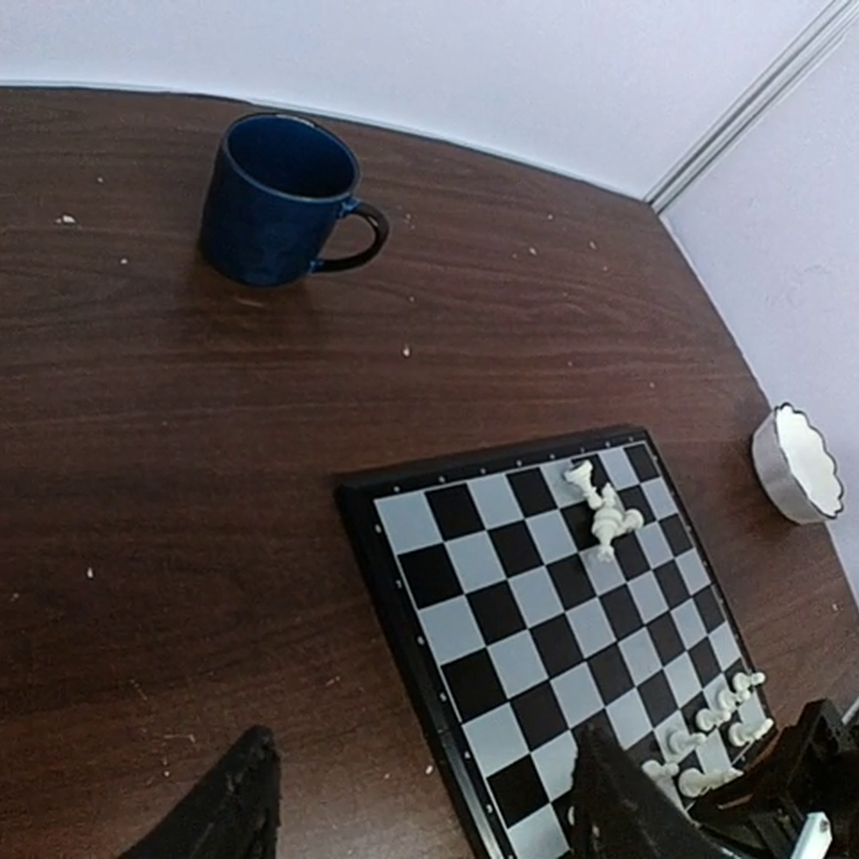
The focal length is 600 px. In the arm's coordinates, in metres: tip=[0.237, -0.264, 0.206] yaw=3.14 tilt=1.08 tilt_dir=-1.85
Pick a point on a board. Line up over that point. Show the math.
Board: at (523, 639)
Going straight down, the gripper lands at: (230, 773)
Gap right in the image ~ 0.152 m
Gap up in the image ~ 0.083 m
Image right, in the arm's axes = (cos(yaw), sin(yaw)) = (cos(3.14), sin(3.14)) = (-1.000, 0.002)
Image up, in the arm's axes = (-sin(yaw), cos(yaw)) = (-0.002, -1.000)
Move = gap right * image right + gap up * image up = 0.152 * (-1.000, 0.002) + 0.083 * (-0.002, -1.000) = (-0.152, -0.083) m
Target = tip + move = (0.237, -0.264) + (-0.152, -0.083) = (0.085, -0.347) m
Length of the move = sqrt((-0.152)**2 + (-0.083)**2) = 0.173 m
Lined up before moving (within 0.02 m)? 0.173 >= 0.02, so no
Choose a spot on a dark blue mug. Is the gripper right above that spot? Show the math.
Dark blue mug: at (265, 219)
Going straight down, the gripper lands at: (230, 773)
Gap right in the image ~ -0.042 m (measured in the arm's xy plane; from this camera angle, the point appears right of the landing spot)
Gap up in the image ~ 0.282 m
Image right, in the arm's axes = (cos(yaw), sin(yaw)) = (cos(3.14), sin(3.14)) = (-1.000, 0.002)
Image up, in the arm's axes = (-sin(yaw), cos(yaw)) = (-0.002, -1.000)
Move = gap right * image right + gap up * image up = -0.042 * (-1.000, 0.002) + 0.282 * (-0.002, -1.000) = (0.041, -0.282) m
Target = tip + move = (0.237, -0.264) + (0.041, -0.282) = (0.278, -0.546) m
Length of the move = sqrt(0.041**2 + (-0.282)**2) = 0.285 m
Lined up (within 0.02 m)? 0.285 >= 0.02, so no
